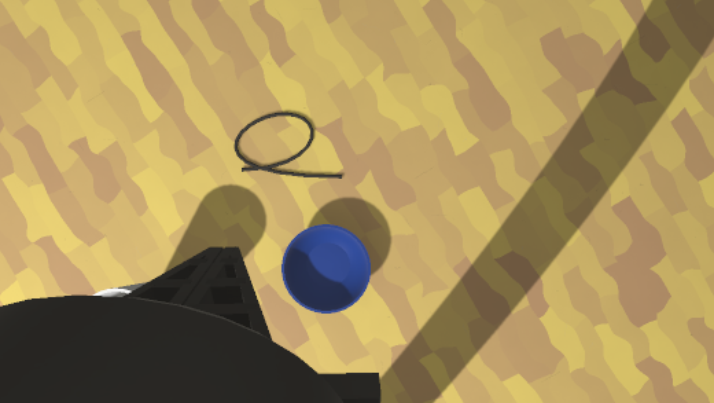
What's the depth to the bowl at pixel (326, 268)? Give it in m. about 0.443 meters
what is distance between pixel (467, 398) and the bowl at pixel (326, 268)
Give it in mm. about 233 millimeters
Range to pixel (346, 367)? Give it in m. about 0.446 meters
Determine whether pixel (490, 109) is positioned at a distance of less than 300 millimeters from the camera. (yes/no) no
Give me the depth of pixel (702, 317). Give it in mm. about 450 millimeters
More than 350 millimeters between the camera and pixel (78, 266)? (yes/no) yes
